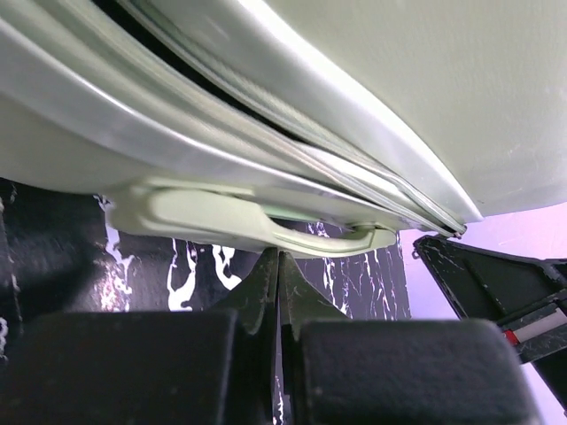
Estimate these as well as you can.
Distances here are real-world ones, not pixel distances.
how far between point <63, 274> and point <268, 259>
The 3D distance between point <63, 274> and point <268, 259> comes to 9.2 cm.
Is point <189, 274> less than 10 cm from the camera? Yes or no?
No
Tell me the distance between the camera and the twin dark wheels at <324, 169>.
I can't spot any twin dark wheels.
